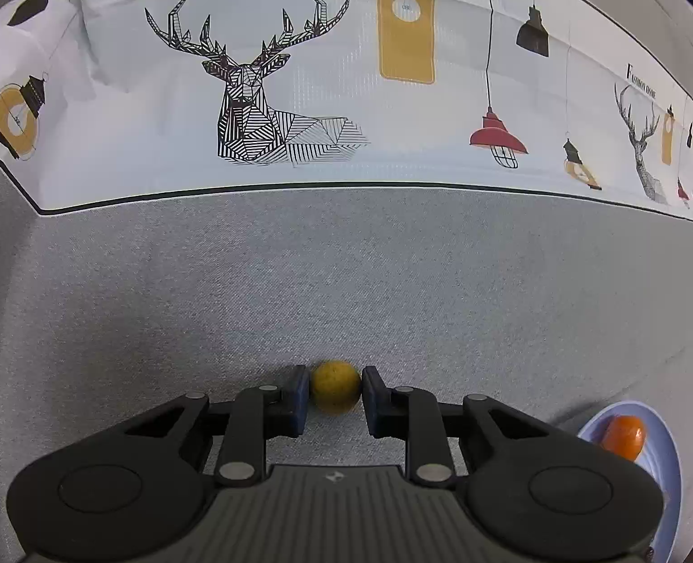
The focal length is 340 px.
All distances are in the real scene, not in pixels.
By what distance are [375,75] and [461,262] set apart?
0.20m

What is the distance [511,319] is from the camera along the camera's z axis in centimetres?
21.3

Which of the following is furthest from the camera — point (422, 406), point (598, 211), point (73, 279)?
point (598, 211)

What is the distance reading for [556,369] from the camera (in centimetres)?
19.9

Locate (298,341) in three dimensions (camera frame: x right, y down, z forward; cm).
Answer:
(-2.6, 3.3, 18.1)

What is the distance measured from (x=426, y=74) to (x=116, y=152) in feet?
0.97

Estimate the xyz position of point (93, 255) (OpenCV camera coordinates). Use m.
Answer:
(-0.167, -0.019, 0.176)

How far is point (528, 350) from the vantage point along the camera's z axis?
0.20 m

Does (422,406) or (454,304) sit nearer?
(422,406)

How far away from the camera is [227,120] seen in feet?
0.82

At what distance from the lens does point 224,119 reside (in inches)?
9.80

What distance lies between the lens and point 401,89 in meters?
0.28

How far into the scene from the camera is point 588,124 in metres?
0.34

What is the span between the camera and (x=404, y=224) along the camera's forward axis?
0.782 feet

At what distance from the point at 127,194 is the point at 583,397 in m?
0.37

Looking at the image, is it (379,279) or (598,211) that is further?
(598,211)

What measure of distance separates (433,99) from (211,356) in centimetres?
30.3

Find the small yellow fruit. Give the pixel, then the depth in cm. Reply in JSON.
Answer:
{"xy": [336, 387], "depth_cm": 14.4}
